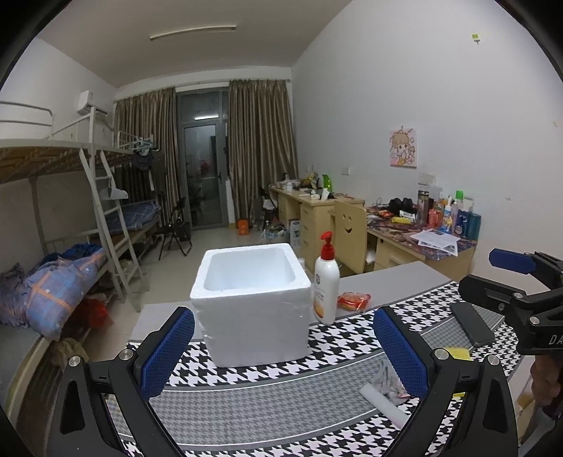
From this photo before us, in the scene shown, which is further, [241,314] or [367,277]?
[367,277]

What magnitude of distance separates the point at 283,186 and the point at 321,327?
2722 mm

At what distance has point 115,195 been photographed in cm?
146.6

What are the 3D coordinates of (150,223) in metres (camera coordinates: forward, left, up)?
(2.777, 1.976, 0.323)

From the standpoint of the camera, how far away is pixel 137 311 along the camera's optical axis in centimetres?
154.1

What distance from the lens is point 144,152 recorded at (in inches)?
87.51

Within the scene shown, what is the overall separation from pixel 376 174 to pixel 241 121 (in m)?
2.638

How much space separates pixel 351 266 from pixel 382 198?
801 mm

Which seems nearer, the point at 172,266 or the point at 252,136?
the point at 172,266

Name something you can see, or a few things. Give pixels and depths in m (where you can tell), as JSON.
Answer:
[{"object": "houndstooth table mat", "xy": [246, 415], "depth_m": 0.243}, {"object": "white foam box", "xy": [252, 302], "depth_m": 0.288}, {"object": "dark phone", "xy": [472, 323]}]

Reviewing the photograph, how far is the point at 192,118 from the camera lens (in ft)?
10.367

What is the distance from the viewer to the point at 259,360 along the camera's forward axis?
0.335 meters

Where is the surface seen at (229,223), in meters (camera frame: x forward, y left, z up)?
(3.874, 0.971, 0.397)

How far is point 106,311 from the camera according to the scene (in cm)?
123.5

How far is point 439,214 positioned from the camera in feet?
3.474

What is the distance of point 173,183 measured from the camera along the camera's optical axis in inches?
129.04

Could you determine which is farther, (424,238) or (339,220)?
(339,220)

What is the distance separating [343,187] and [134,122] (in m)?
3.663
